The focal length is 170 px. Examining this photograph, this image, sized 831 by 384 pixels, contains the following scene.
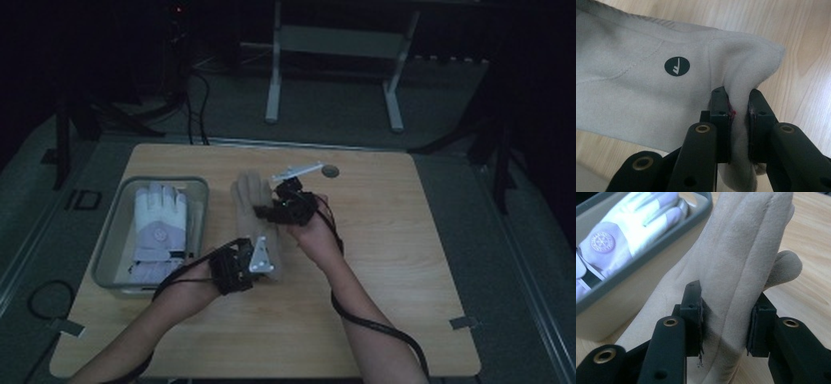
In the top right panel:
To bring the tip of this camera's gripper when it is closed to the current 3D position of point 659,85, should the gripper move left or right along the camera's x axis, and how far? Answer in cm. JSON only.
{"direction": "left", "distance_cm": 4.8}

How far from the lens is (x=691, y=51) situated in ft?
0.41

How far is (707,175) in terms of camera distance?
4.9 cm

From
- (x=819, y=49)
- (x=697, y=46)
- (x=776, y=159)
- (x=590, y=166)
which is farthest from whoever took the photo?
(x=590, y=166)

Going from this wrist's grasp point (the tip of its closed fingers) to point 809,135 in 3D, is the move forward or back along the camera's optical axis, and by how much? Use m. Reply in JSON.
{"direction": "forward", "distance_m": 0.049}

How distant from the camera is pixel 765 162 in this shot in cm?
7.9

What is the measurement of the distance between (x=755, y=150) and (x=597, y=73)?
0.11 meters

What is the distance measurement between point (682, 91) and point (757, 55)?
0.06 metres

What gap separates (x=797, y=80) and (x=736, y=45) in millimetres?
97

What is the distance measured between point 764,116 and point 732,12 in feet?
0.61

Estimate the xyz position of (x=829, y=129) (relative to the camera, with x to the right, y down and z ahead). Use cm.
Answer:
(12.2, 3.2, 15.6)

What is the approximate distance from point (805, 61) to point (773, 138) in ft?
0.48

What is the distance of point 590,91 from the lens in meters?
0.12

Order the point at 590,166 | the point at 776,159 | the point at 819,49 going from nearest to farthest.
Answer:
1. the point at 776,159
2. the point at 819,49
3. the point at 590,166

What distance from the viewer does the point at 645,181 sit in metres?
0.05

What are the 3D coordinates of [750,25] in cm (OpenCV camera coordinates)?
(5.8, -8.6, 20.7)

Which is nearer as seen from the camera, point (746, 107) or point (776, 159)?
point (776, 159)

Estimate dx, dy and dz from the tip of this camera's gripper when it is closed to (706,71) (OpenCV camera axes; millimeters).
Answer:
(-18, -24, 4)

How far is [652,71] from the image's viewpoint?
0.12 m

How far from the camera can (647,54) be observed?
0.417 feet

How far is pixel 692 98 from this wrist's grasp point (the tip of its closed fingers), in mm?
27

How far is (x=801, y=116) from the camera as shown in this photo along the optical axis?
0.17m

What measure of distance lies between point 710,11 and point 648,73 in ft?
0.51

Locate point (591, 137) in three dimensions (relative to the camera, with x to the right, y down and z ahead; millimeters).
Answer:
(-159, 60, 261)

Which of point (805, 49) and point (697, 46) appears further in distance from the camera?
point (805, 49)

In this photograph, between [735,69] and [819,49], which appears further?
[819,49]

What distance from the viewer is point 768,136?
7.4 cm
